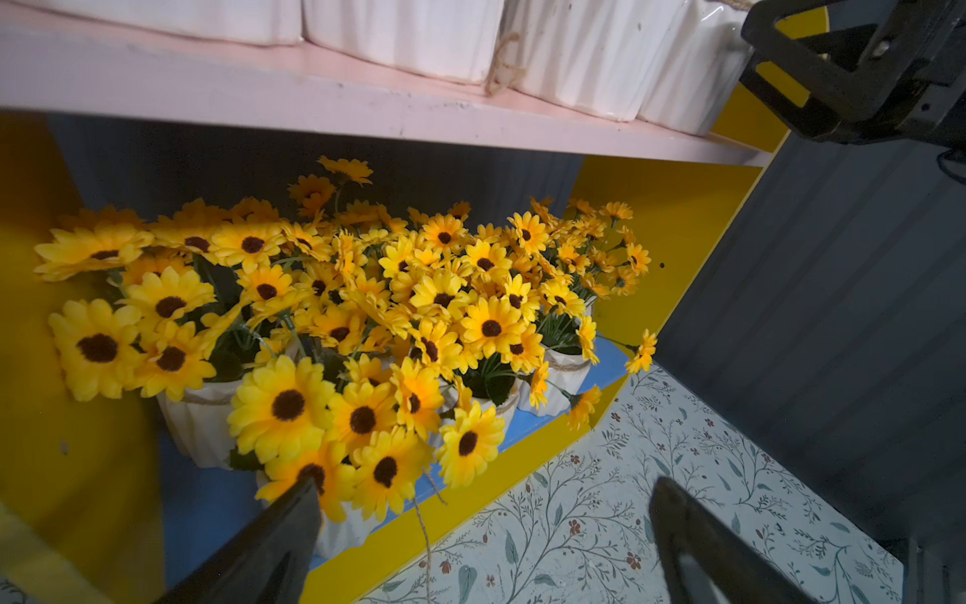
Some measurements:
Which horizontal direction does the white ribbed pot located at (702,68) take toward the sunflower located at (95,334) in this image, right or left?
left
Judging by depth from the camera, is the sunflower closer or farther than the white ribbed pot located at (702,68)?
closer
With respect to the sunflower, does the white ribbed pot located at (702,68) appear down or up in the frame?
up
